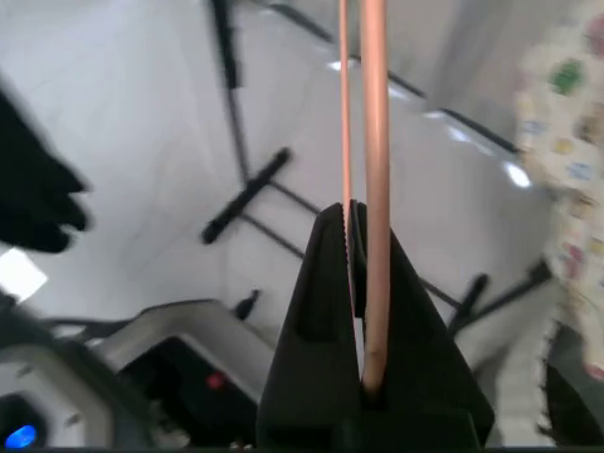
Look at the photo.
Which has the larger distance to the camera, the point at <126, 369> or the point at <516, 262>?
Answer:
Depth comparison of the point at <126, 369> and the point at <516, 262>: the farther is the point at <516, 262>.
Out of the point at <286, 97> and the point at <446, 272>, which is closer in?
Answer:
Between the point at <286, 97> and the point at <446, 272>, the lens is nearest to the point at <446, 272>.
Camera-to-point at <196, 281> range?
Answer:
Judging by eye, the point at <196, 281> is 1.15 m from the camera.
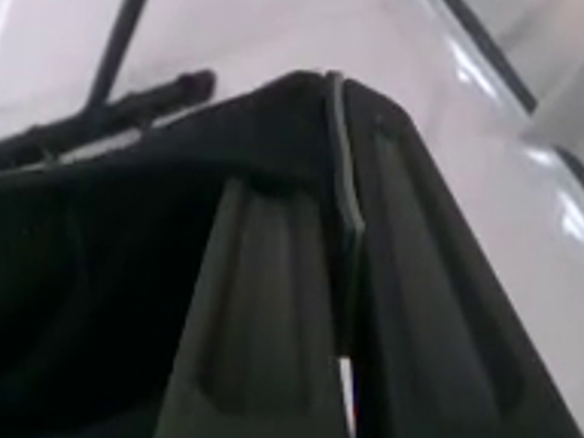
Which has the larger distance to the camera, the point at <59, 1> or the point at <515, 53>?
Answer:
Depth comparison of the point at <59, 1> and the point at <515, 53>: the farther is the point at <515, 53>.
Out of the point at <430, 4> and the point at <542, 311>, which is closer in?
Answer:
Between the point at <430, 4> and the point at <542, 311>, the lens is nearest to the point at <542, 311>.
Camera-to-point at <491, 211> range?
Answer:
Judging by eye, the point at <491, 211> is 1.47 m from the camera.
